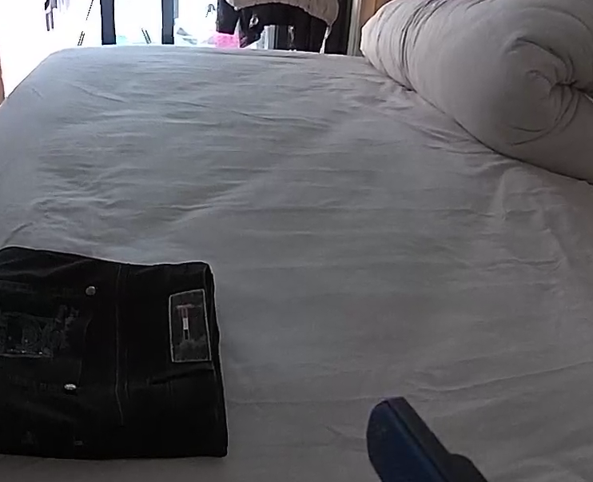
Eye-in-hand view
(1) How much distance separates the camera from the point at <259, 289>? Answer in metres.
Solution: Maybe 0.577 metres.
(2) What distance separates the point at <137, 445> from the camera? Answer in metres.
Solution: That's 0.361 metres.
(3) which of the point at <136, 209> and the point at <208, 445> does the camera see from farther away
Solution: The point at <136, 209> sits farther back.
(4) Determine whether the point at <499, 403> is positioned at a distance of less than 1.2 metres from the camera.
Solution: Yes
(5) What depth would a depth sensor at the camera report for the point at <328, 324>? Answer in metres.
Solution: The depth is 0.547 metres.
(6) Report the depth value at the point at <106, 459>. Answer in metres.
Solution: It's 0.349 metres away.
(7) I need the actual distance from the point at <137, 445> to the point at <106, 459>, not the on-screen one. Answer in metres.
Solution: I get 0.028 metres.
